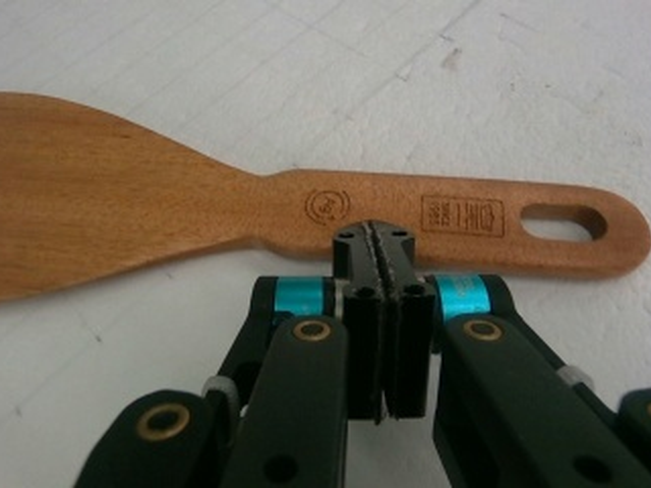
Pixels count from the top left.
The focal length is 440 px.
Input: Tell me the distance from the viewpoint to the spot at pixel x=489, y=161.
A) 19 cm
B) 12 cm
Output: B) 12 cm
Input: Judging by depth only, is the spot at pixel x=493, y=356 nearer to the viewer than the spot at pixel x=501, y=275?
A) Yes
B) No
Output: A) Yes
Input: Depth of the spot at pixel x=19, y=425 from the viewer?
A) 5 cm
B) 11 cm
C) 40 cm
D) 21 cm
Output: B) 11 cm
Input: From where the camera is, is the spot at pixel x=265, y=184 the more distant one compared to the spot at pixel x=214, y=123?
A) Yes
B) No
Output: B) No
